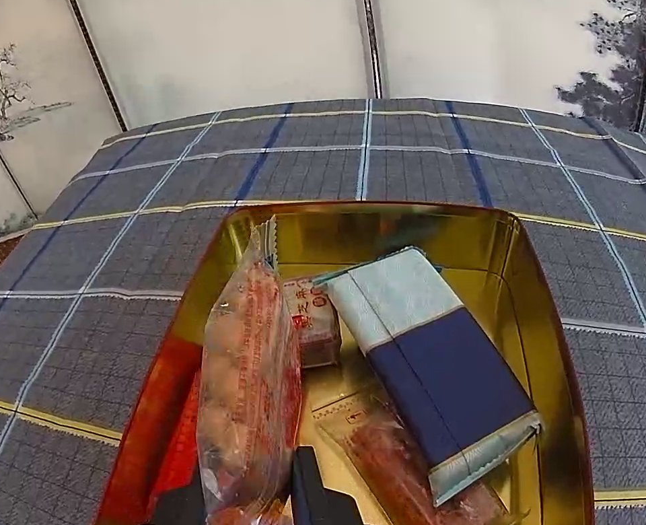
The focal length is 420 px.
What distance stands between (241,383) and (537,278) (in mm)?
166

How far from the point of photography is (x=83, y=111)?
74.6cm

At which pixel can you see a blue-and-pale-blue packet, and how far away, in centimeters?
(437, 366), 16.6 centimeters

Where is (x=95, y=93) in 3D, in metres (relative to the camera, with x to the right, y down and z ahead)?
(-0.437, -0.372, 0.711)

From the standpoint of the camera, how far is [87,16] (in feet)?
1.937

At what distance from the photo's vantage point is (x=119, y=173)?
46.2cm

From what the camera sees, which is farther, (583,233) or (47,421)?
(583,233)

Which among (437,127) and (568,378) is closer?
(568,378)

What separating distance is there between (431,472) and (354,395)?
0.072 meters

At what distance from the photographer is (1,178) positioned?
924 millimetres

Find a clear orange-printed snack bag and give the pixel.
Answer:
[252, 379]

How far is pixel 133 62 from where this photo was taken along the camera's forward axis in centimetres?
66.3

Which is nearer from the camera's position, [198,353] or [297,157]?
[198,353]

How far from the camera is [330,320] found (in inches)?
8.12

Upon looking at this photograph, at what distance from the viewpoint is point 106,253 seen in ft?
1.065

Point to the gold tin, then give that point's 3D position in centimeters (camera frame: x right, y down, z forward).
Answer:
[558,366], at (10.4, 3.8, 15.5)

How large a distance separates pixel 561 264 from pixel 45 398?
36.4cm

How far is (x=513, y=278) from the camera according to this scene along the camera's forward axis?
0.229 metres

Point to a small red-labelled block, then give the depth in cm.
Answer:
(316, 326), 20.5 cm

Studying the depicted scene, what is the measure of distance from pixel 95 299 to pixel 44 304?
0.059 m

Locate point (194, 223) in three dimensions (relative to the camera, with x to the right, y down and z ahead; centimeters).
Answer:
(-10.7, -3.6, 33.9)

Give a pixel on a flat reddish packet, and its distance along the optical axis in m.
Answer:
(417, 487), 0.143 m
